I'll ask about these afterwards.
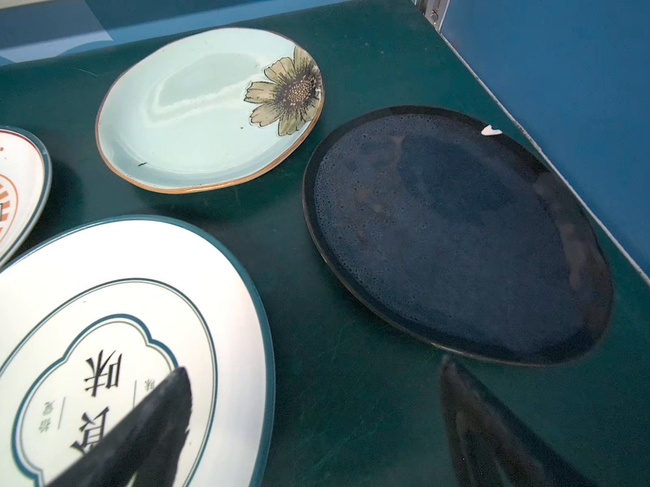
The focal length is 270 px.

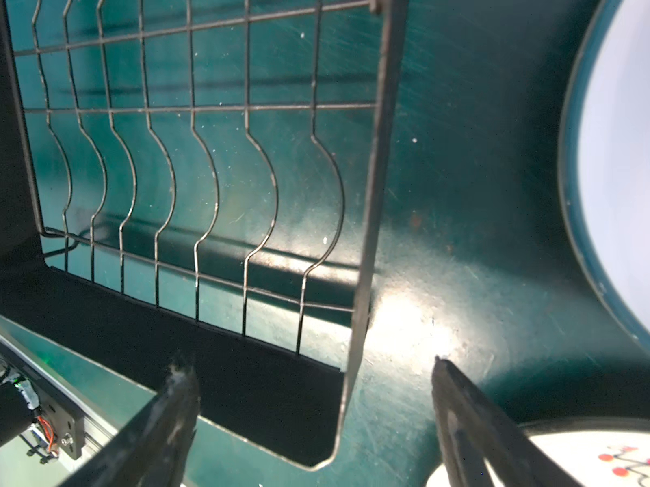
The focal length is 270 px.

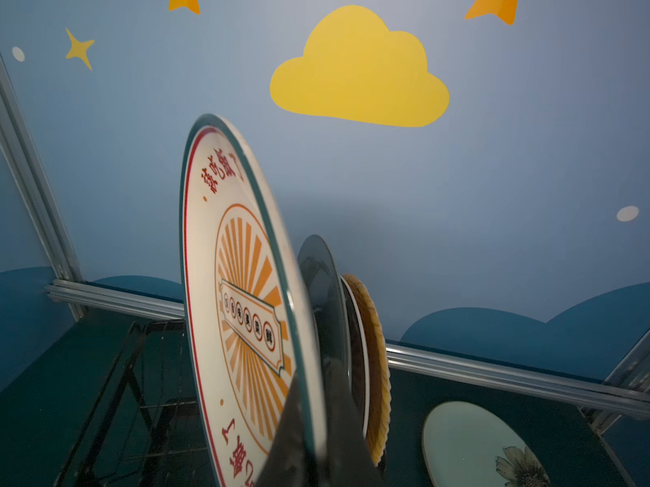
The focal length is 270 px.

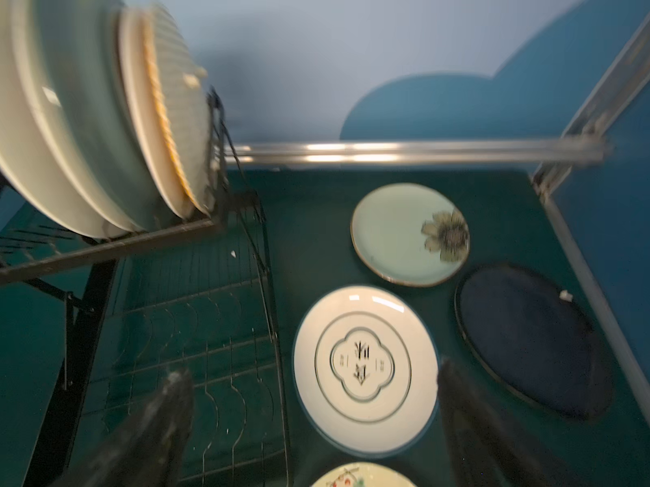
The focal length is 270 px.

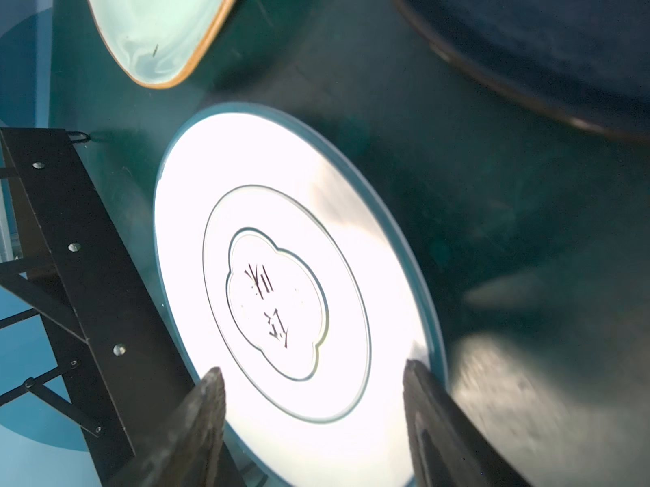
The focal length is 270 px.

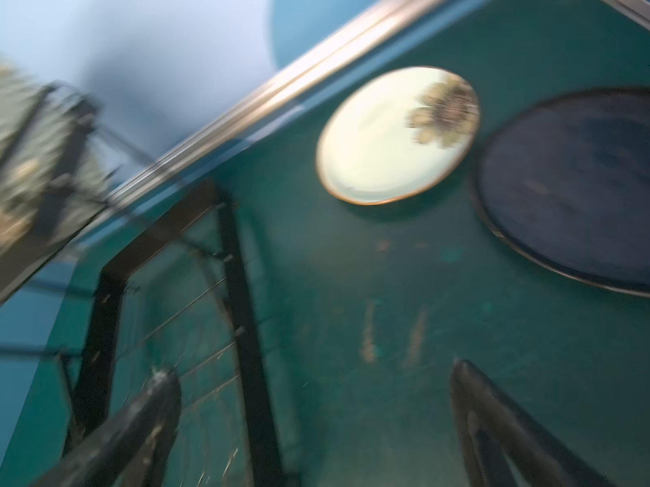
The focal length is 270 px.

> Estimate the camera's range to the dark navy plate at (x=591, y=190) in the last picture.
I'd say 236 mm.
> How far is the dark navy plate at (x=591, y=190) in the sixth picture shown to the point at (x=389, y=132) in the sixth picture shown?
About 202 mm.
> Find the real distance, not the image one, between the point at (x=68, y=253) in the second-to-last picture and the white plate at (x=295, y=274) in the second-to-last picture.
Straight line: 221 mm.
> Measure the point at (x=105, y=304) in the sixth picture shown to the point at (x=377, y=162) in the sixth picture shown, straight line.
Roughly 506 mm in a straight line.
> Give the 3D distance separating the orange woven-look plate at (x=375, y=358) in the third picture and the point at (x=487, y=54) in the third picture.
approx 381 mm
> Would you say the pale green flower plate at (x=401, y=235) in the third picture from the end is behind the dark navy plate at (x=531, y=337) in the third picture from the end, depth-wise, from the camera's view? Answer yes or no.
Yes
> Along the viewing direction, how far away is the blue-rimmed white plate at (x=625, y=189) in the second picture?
The blue-rimmed white plate at (x=625, y=189) in the second picture sits about 102 mm away.
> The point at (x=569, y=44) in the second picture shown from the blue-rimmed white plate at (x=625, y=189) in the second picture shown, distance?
Straight line: 55 mm.
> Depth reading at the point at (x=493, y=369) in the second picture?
The camera is 147 mm from the point at (x=493, y=369) in the second picture.
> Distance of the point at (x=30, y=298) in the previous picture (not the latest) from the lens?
Roughly 196 mm from the viewpoint.
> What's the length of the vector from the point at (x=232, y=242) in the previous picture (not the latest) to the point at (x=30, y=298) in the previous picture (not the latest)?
Roughly 174 mm.
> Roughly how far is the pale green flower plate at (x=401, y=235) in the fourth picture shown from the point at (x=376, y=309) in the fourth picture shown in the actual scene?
Approximately 135 mm.
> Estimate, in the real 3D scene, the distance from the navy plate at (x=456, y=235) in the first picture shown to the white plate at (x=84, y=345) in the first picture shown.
roughly 250 mm
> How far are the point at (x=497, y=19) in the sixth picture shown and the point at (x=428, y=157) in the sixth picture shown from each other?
212 mm
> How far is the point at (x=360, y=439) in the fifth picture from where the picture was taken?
Depth: 138 mm.
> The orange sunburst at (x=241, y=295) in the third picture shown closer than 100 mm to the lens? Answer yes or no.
No
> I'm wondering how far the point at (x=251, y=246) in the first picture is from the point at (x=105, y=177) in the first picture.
It comes to 150 mm.
